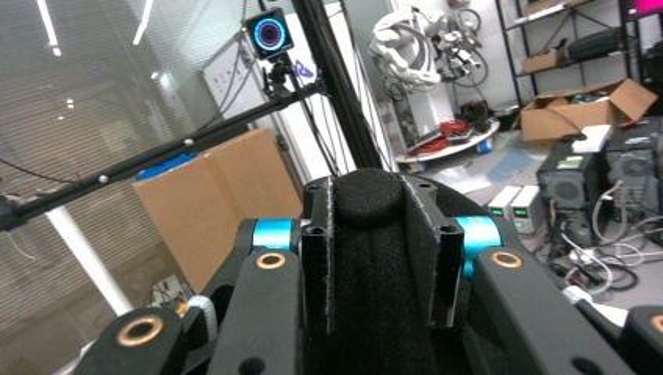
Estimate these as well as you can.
[request] Does the point at column 110, row 66 lie farther from the camera than the point at column 385, row 119?
(1) Yes
(2) No
[reply] 2
[request] Give me the depth of the point at column 144, row 96.
(1) 4.2 ft
(2) 7.6 ft
[reply] 2
[request] Which would the camera see as farther away: the point at column 468, row 149 or the point at column 39, row 260?
(1) the point at column 468, row 149
(2) the point at column 39, row 260
[reply] 1
[request] How far away from the viewer does the point at column 132, row 147 sit?
(1) 16.0 ft
(2) 7.5 ft
[reply] 2
[request] Give me the depth of the point at column 161, row 111.
(1) 7.8 ft
(2) 3.6 ft
(3) 1.6 ft
[reply] 1
[request] The point at column 132, row 147 from the point at column 39, row 260, distance?
(1) 2.9 ft
(2) 1.7 ft
[reply] 1
